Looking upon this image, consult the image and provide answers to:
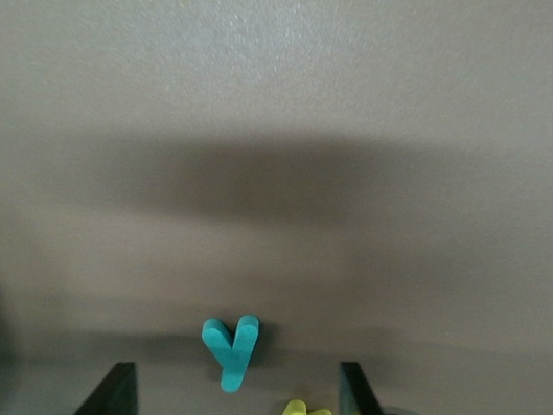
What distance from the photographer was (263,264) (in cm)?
16.6

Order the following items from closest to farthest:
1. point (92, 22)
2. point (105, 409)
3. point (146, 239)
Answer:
point (105, 409) → point (92, 22) → point (146, 239)

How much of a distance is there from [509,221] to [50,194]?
0.183 metres

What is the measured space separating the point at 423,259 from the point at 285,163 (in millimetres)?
69

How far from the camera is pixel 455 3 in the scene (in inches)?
5.66

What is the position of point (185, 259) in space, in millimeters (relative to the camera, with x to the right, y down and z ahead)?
(-37, 22, 165)

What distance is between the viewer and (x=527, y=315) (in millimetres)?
175

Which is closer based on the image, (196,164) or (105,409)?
(105,409)

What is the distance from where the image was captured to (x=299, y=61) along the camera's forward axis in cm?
14.7

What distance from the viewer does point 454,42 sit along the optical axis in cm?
14.7

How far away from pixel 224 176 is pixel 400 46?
0.079 m

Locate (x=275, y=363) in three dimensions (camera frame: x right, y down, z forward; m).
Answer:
(-0.001, 0.070, 0.178)

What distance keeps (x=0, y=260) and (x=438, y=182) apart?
18.0cm

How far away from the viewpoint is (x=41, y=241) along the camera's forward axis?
160mm

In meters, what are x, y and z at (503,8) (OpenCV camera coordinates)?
(0.079, -0.069, 0.145)

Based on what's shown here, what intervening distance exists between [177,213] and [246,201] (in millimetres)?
28

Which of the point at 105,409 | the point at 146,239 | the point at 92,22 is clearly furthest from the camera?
the point at 146,239

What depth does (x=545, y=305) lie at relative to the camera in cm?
17.4

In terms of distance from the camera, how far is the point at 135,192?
0.157 m

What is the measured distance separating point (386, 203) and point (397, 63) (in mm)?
52

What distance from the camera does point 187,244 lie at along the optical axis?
0.163m

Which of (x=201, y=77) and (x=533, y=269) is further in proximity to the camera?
(x=533, y=269)

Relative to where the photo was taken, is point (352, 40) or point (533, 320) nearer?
point (352, 40)
